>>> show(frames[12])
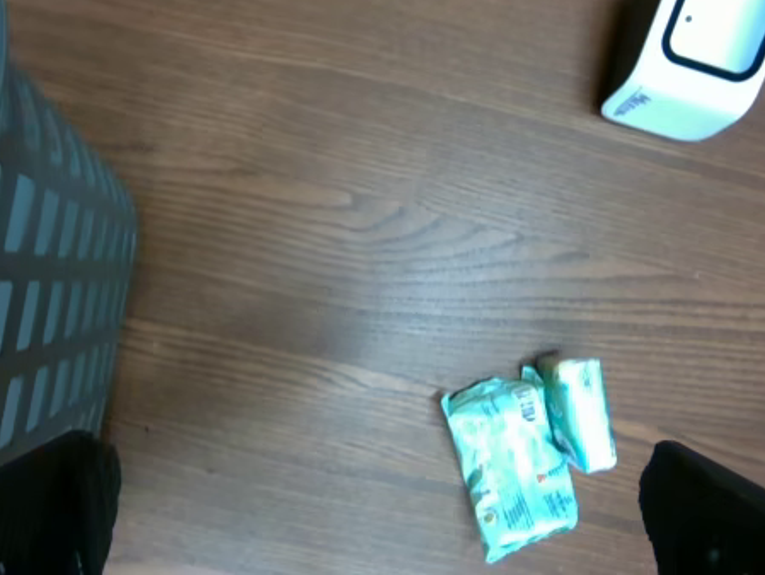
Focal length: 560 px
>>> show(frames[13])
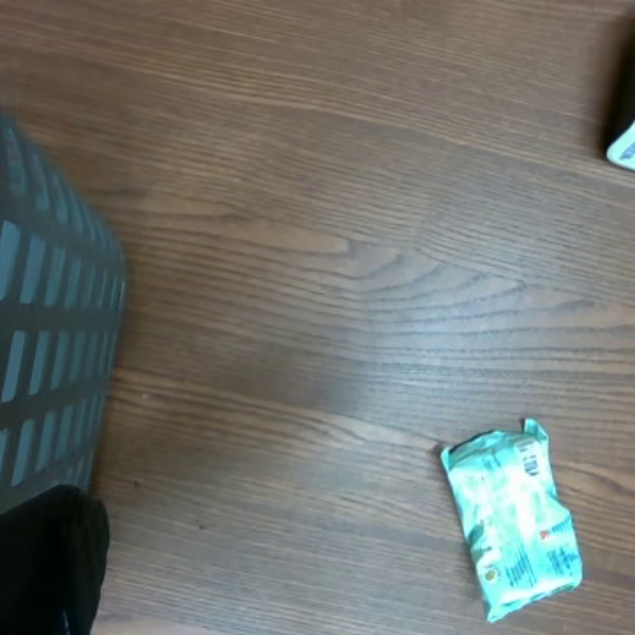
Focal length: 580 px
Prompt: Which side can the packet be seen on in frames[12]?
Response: right

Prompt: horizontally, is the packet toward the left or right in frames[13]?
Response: right

